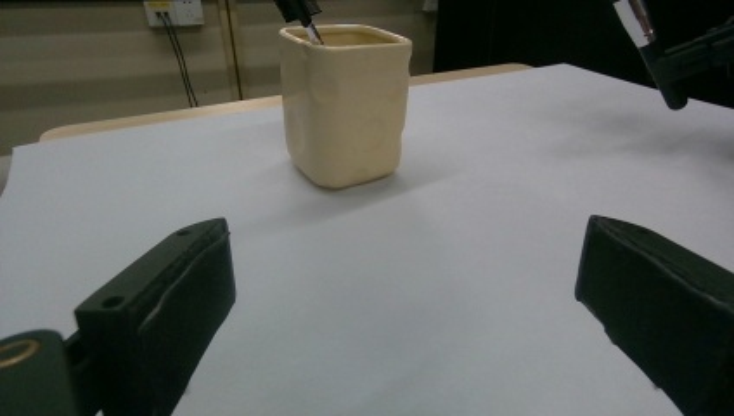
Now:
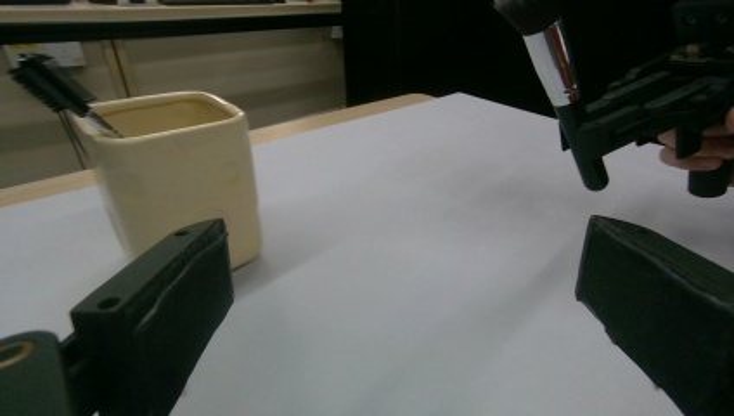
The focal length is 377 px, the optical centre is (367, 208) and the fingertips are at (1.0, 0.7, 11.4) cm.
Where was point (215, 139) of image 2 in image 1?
[391, 57]
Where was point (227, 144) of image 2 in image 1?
[397, 64]
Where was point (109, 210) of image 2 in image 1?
[292, 114]
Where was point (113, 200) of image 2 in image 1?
[306, 100]
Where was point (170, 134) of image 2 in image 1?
[363, 47]
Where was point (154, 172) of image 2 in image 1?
[345, 78]
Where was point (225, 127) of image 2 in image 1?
[399, 48]
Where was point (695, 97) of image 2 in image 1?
out of view
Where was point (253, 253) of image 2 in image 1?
[391, 169]
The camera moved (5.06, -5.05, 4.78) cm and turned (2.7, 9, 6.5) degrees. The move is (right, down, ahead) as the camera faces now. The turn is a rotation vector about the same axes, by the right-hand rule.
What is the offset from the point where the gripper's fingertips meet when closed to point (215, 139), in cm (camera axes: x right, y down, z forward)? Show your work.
Match in image 1: (391, 57)
Lens distortion: small
With the camera's turn undone = (391, 57) rotated by (-2.7, -9, -6.5) degrees = (316, 78)
Shift in x = 316 - 215 = 101 px
Pixels from centre = 316 - 367 = -51 px
Depth = (focal length × move right - pixels from centre × move ahead) / shift = (377 × 5.06 - (-51) × 4.78) / 101 = (1907.62 - (-243.78)) / 101 = 2151.4 / 101 = 21.3 cm
Right of the camera = (x - centre x) × depth / focal length = (215 - 367) × 21.3 / 377 = -8.6 cm
Down from the camera = (y - centre y) × depth / focal length = (139 - 208) × 21.3 / 377 = -3.9 cm
From the fingertips = (right, down, depth) - fingertips = (-8.6, -3.9, 21.3) - (1.0, 0.7, 11.4) = (-9.6, -4.6, 9.9) cm
Between the fingers? no
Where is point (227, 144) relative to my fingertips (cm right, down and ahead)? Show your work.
Match in image 1: (397, 64)
Lens distortion: small
With the camera's turn undone = (397, 64) rotated by (-2.7, -9, -6.5) degrees = (322, 85)
Shift in x = 322 - 227 = 95 px
Pixels from centre = 322 - 367 = -45 px
Depth = (focal length × move right - pixels from centre × move ahead) / shift = (377 × 5.06 - (-45) × 4.78) / 95 = (1907.62 - (-215.1)) / 95 = 2122.72 / 95 = 22.3 cm
Right of the camera = (x - centre x) × depth / focal length = (227 - 367) × 22.3 / 377 = -8.3 cm
Down from the camera = (y - centre y) × depth / focal length = (144 - 208) × 22.3 / 377 = -3.8 cm
From the fingertips = (right, down, depth) - fingertips = (-8.3, -3.8, 22.3) - (1.0, 0.7, 11.4) = (-9.3, -4.5, 10.9) cm
Between the fingers? no
